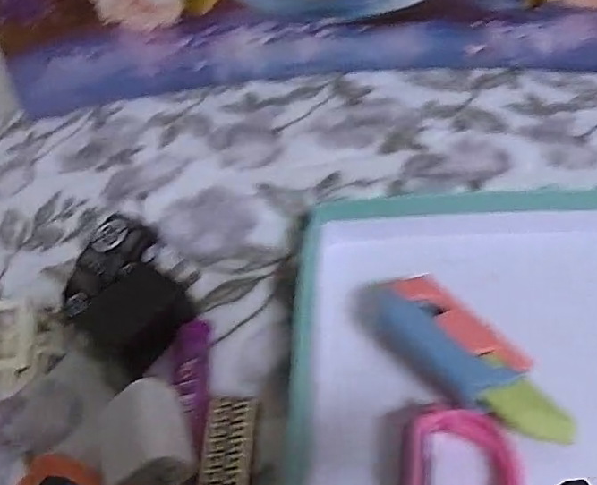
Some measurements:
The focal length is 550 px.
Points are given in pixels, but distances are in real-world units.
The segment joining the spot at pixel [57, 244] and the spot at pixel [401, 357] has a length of 246 mm.
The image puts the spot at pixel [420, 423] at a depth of 213 mm.
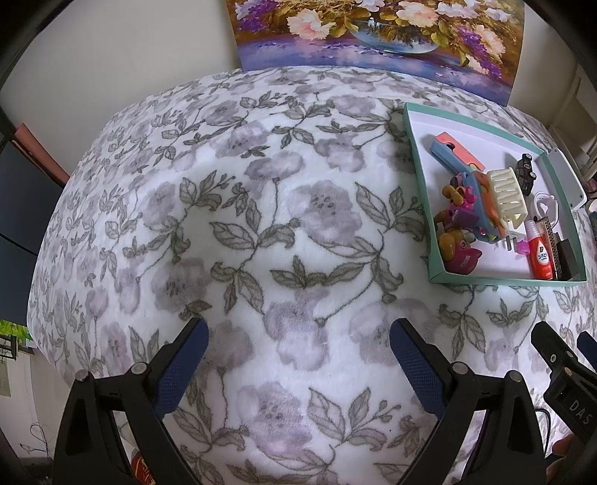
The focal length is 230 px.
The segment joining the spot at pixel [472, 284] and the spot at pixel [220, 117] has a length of 410 mm.
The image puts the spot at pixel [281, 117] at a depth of 271 mm.
